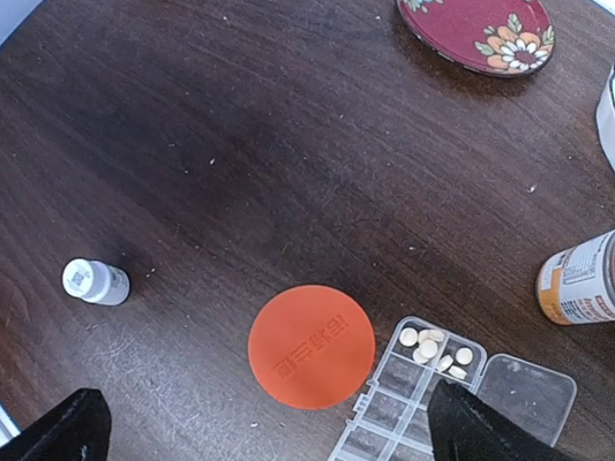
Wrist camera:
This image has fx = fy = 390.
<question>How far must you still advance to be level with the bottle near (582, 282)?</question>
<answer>Roughly 7.7 centimetres.</answer>
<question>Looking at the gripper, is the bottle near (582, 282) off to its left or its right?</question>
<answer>Right.</answer>
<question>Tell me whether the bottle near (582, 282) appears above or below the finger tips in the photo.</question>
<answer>Above.</answer>
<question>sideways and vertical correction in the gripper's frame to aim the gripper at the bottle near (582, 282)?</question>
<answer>Right: 18.3 centimetres, down: 2.3 centimetres.</answer>
